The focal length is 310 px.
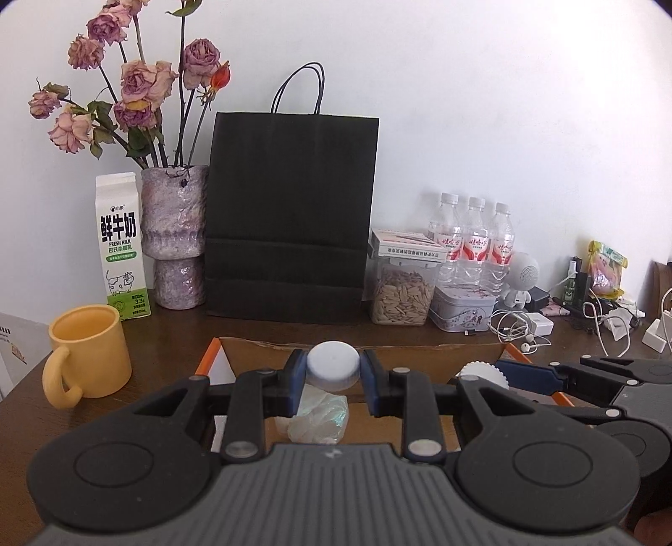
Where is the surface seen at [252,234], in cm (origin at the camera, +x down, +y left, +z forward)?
(-7.0, 12.6, 46.9)

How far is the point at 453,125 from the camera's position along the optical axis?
53.2 centimetres

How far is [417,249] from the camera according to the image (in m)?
0.431

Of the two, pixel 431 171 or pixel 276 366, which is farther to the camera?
pixel 431 171

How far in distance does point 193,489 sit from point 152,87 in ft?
1.455

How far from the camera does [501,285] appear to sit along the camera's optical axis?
0.601m

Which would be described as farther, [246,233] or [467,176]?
[467,176]

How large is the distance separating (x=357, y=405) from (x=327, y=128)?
37.9 cm

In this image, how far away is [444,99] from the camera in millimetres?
514

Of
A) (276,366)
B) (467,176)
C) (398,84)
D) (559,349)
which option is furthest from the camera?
(467,176)

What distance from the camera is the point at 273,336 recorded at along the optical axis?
46.2cm

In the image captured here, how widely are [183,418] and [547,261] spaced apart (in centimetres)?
80.1

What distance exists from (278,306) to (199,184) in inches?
9.25

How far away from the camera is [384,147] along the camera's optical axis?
1.780ft

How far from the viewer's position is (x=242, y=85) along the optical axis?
0.483 meters

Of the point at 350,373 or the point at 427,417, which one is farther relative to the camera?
the point at 350,373

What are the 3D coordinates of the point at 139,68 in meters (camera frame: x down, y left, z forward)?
(-0.273, 0.250, 0.276)

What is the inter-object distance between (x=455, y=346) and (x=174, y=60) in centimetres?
68.9

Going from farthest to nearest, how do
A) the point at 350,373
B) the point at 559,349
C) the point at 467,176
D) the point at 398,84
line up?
the point at 467,176, the point at 398,84, the point at 559,349, the point at 350,373

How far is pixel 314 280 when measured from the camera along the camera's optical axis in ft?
1.612

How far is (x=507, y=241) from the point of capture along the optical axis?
566 mm

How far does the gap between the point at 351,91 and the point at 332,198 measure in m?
0.233

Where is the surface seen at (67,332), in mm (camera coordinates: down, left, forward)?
(62, 319, 271)
